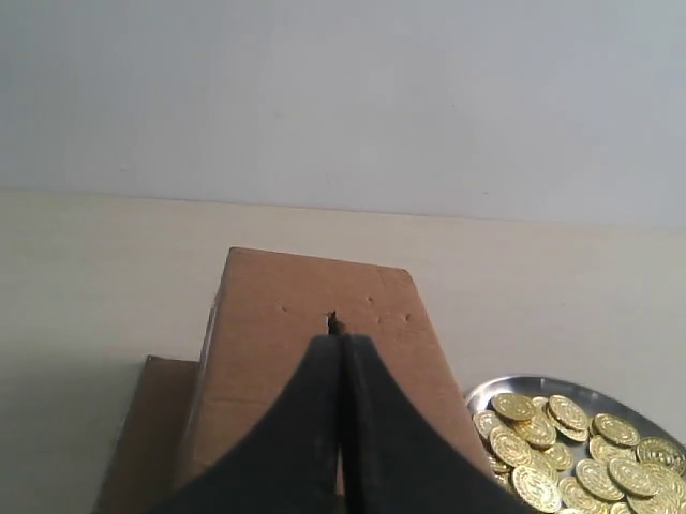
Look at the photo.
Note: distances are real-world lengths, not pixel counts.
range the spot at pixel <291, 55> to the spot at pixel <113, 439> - 0.446 m.
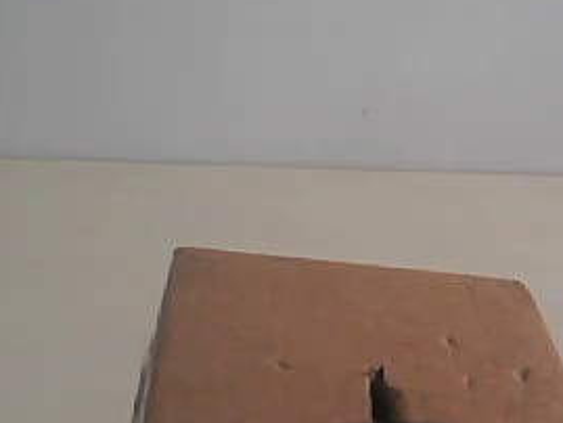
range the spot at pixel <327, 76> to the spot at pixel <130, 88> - 0.127 m.
